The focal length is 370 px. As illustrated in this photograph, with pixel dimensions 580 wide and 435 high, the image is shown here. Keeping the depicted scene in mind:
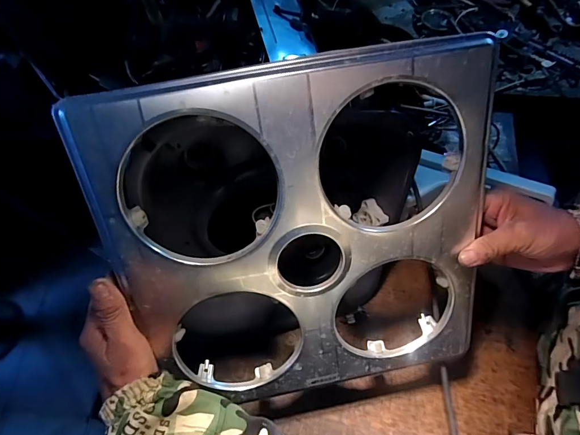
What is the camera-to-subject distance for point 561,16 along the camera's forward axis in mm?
736

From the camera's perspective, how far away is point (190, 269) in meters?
0.35

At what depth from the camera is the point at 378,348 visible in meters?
0.44

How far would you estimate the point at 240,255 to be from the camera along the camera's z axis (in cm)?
34.8

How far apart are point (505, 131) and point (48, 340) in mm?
1537

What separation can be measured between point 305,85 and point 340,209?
118 millimetres

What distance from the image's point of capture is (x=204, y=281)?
35.7cm

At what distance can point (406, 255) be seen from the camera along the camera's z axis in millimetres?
375

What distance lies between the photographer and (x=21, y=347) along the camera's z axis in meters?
1.31

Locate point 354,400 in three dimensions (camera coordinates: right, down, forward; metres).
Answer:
(0.089, 0.253, 0.518)

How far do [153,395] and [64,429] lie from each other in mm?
1222

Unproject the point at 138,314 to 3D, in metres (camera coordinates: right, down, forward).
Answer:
(-0.148, 0.095, 0.364)

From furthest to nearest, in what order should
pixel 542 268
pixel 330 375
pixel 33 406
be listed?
pixel 33 406 > pixel 330 375 > pixel 542 268

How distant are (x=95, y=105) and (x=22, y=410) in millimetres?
1380

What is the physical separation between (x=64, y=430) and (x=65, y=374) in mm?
176

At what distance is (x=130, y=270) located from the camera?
0.34 meters

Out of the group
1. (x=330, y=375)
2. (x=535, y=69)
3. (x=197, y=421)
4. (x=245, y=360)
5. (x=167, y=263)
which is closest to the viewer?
(x=197, y=421)

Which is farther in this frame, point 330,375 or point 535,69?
point 535,69

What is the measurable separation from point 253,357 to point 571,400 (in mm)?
370

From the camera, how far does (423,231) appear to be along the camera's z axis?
0.37 metres

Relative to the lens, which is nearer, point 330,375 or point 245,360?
point 330,375

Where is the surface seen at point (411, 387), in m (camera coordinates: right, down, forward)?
(0.171, 0.238, 0.525)

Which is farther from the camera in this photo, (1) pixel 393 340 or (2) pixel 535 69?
(2) pixel 535 69
